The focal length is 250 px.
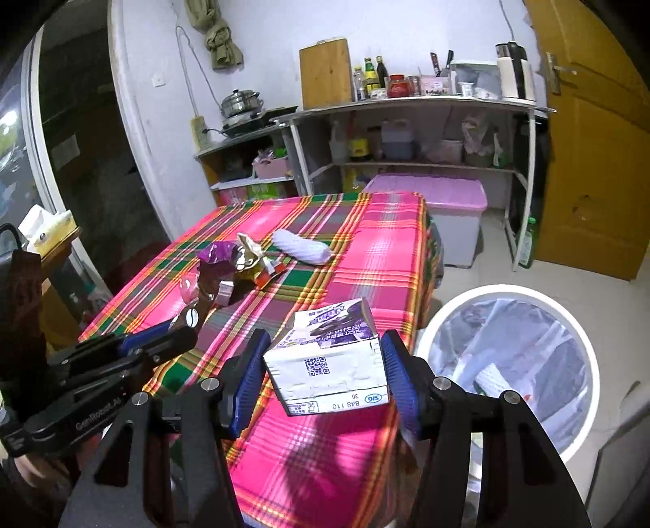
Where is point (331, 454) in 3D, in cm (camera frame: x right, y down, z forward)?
(0.6, 13.7, 15.2)

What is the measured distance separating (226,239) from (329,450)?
0.457m

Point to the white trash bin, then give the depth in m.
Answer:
(514, 352), 0.273 m

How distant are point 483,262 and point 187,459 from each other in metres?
1.238

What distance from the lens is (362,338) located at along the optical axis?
98 mm

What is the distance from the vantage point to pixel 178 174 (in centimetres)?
124.7

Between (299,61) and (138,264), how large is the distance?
223.4cm

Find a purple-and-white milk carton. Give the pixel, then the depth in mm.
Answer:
(329,358), 96 mm

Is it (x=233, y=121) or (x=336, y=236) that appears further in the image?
(x=233, y=121)

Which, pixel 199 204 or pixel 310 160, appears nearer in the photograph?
pixel 310 160

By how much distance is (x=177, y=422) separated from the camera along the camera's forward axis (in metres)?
0.061

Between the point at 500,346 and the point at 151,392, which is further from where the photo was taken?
the point at 500,346

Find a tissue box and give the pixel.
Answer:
(45, 232)

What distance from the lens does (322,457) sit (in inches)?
5.95

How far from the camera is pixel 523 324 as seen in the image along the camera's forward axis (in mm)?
260

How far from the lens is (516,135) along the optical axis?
2.607 feet

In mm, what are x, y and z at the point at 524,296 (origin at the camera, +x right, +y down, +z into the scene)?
(266, 31, 251)

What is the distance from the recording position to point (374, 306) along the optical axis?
268 mm

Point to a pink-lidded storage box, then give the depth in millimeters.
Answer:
(439, 211), 868 millimeters

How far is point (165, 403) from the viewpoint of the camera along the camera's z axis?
0.066 meters

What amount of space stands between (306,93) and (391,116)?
51.6 centimetres
